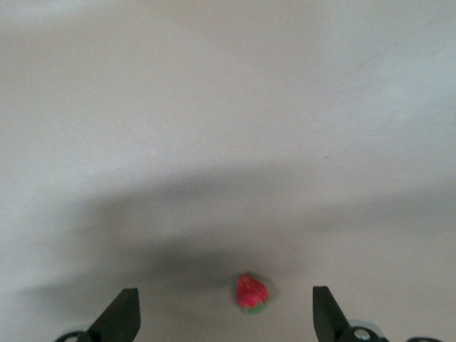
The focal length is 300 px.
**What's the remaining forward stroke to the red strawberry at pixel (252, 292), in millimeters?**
The approach-axis offset between the TCP and the red strawberry at pixel (252, 292) is 123mm.

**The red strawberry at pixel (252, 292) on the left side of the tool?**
no

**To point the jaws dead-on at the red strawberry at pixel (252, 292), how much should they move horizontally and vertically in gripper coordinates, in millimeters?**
To line the gripper up with the red strawberry at pixel (252, 292) in its own frame, it should move 18mm to the right and 63mm down.

